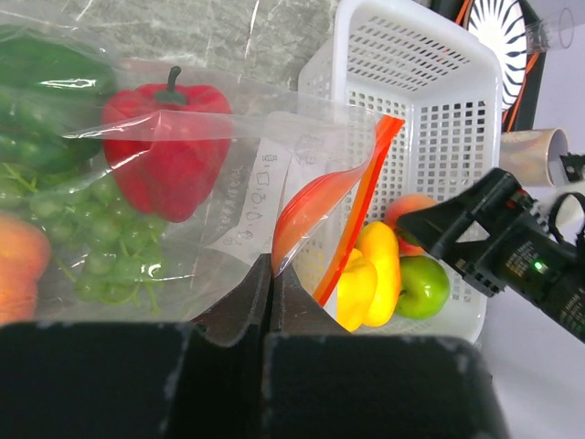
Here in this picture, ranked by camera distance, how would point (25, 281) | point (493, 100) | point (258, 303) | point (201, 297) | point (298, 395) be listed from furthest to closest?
point (493, 100)
point (201, 297)
point (25, 281)
point (258, 303)
point (298, 395)

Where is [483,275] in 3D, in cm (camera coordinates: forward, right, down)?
(34.1, 18.5, 5.2)

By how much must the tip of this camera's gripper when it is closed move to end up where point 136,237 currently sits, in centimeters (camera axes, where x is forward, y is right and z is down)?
(11.0, -10.7, -0.6)

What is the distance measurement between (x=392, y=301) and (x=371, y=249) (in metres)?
0.063

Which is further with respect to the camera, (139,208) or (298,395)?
(139,208)

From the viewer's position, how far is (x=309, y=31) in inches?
14.82

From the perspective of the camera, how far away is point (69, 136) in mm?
224

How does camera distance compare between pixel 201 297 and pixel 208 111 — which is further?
pixel 201 297

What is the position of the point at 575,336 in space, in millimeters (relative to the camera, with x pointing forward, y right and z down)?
(277, 222, 89)

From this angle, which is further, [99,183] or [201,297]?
[201,297]

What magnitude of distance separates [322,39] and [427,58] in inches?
4.50

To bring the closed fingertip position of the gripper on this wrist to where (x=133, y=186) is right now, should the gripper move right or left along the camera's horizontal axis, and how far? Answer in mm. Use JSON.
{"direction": "left", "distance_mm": 102}

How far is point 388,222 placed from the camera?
0.425 meters

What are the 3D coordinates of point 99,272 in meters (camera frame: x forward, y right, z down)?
(0.252, -0.136, 0.036)

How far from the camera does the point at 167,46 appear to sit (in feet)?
0.967

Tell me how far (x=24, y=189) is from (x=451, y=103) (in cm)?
44.7

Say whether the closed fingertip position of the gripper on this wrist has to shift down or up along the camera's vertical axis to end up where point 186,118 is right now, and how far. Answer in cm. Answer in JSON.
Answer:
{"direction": "up", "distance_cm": 8.7}

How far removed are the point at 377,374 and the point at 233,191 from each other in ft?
0.912

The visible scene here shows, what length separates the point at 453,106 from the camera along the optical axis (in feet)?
1.452

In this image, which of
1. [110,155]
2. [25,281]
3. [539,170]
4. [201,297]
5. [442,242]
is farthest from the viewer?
[539,170]

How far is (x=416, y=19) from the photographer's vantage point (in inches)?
12.12

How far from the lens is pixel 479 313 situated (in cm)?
44.4

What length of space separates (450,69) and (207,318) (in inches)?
16.83

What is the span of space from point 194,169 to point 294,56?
0.625ft

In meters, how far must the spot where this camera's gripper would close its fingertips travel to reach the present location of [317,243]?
0.147

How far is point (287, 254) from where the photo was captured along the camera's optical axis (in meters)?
0.136

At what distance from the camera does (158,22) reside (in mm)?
289
